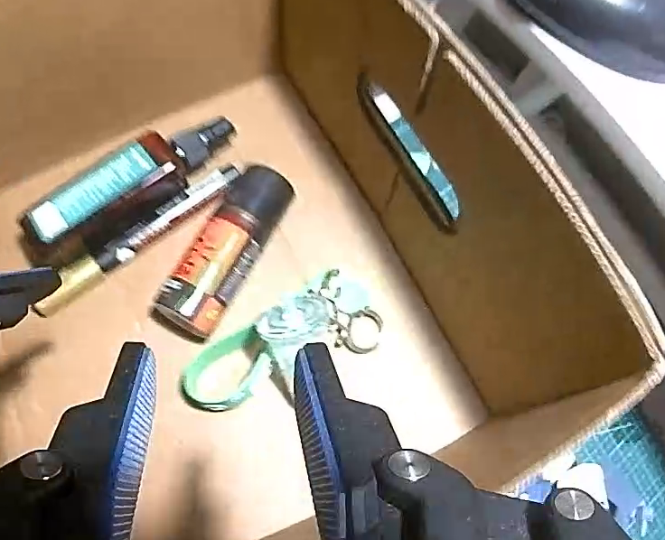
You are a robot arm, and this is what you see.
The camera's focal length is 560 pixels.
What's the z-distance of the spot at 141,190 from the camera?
28.8 cm.
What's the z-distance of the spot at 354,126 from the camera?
29.5 cm.
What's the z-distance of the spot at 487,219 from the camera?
21.7 cm.
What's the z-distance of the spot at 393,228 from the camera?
31.1 cm.
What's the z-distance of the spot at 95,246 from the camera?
29.0 cm.
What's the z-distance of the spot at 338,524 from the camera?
7.7 cm.
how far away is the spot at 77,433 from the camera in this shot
8.6 cm.
